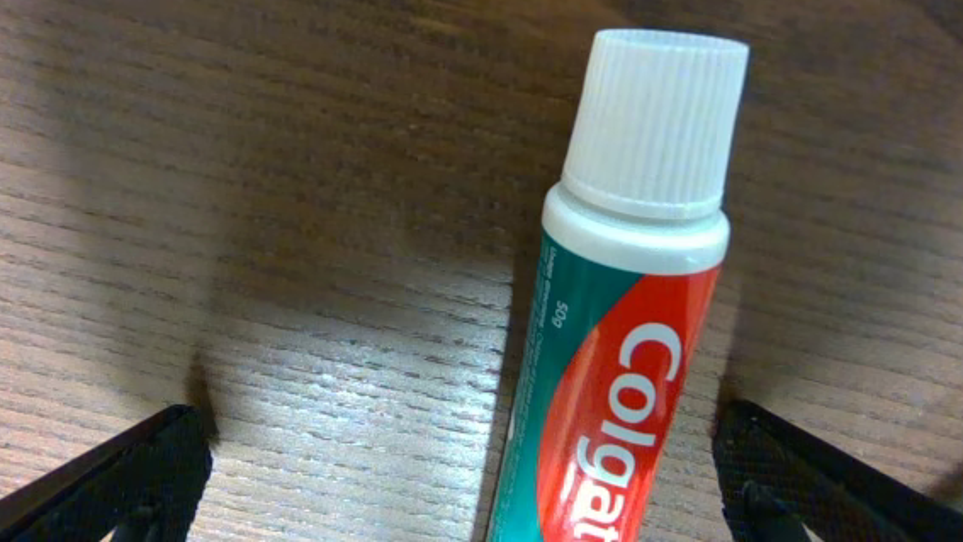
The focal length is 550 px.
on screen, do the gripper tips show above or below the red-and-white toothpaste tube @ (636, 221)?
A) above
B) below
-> B
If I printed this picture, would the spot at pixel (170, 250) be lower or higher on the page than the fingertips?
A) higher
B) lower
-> A
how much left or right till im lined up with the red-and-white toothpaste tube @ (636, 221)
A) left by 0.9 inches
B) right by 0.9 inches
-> B
